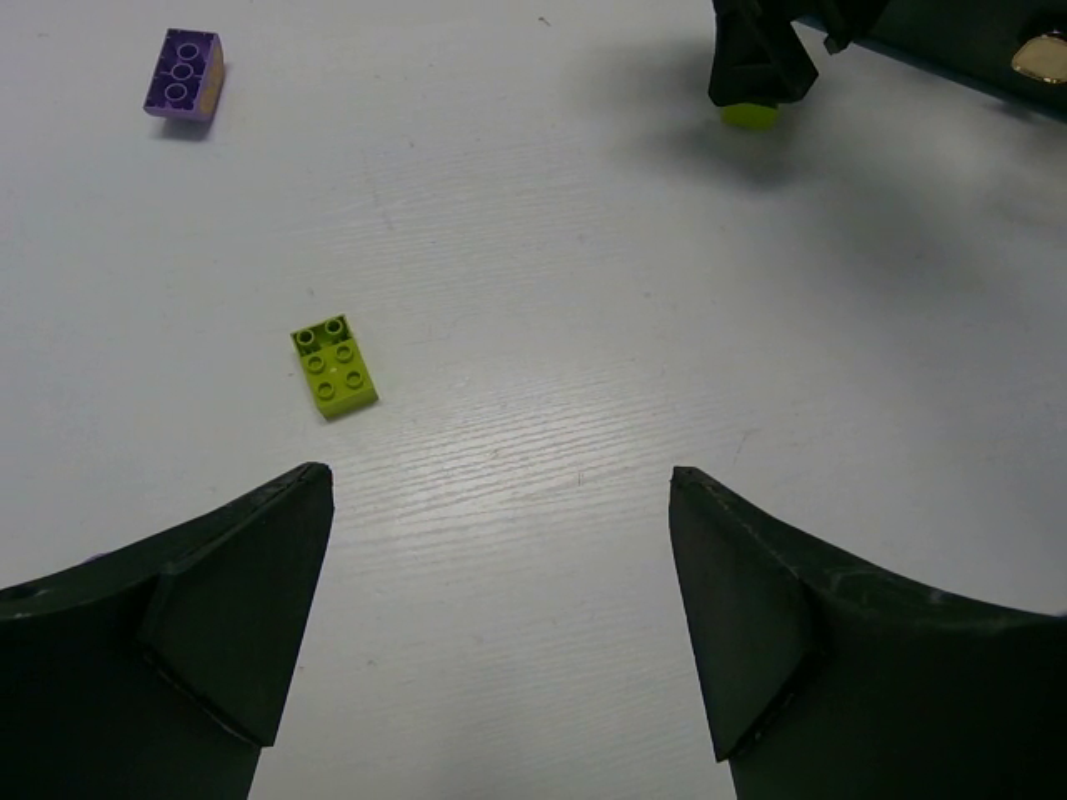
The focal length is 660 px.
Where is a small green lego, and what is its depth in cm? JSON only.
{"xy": [335, 370], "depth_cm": 35.1}
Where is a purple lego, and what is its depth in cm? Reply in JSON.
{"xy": [187, 82], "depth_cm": 40.2}
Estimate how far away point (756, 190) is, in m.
0.425
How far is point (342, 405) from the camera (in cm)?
35.4
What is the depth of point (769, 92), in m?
0.386
